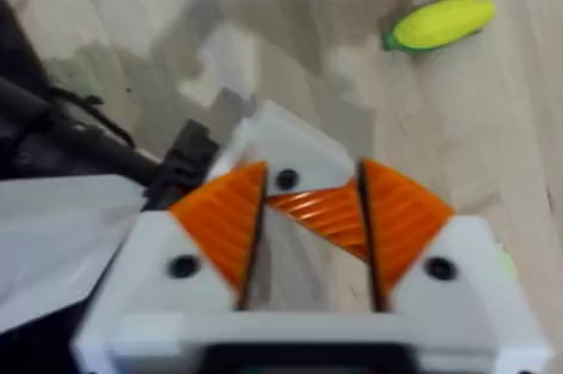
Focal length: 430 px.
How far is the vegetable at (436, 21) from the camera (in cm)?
32.7
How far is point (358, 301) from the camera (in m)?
0.437
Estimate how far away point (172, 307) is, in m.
0.110
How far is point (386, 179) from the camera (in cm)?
16.6
